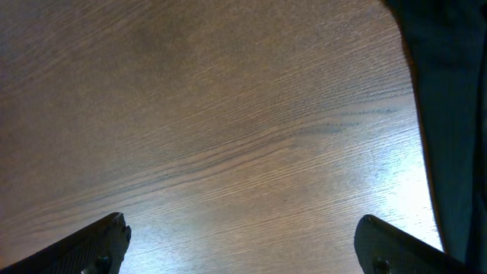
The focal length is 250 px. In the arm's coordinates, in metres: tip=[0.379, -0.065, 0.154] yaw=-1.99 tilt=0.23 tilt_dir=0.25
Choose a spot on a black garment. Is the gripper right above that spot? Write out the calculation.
Black garment: at (444, 25)
Going straight down, the gripper lands at: (265, 131)
Offset right in the picture ≈ 0.142 m
Offset up in the picture ≈ 0.095 m
Picture right, in the arm's axes = (cos(yaw), sin(yaw)) = (cos(-1.99), sin(-1.99)) = (-0.407, -0.913)
Picture up, in the arm's axes = (-sin(yaw), cos(yaw)) = (0.913, -0.407)
Move = offset right * picture right + offset up * picture up = 0.142 * (-0.407, -0.913) + 0.095 * (0.913, -0.407) = (0.029, -0.168) m
New position = tip + move = (0.379, -0.065) + (0.029, -0.168) = (0.408, -0.233) m
Distance to move = sqrt(0.029^2 + (-0.168)^2) = 0.170 m
Lined up (within 0.02 m)? 0.170 >= 0.02, so no
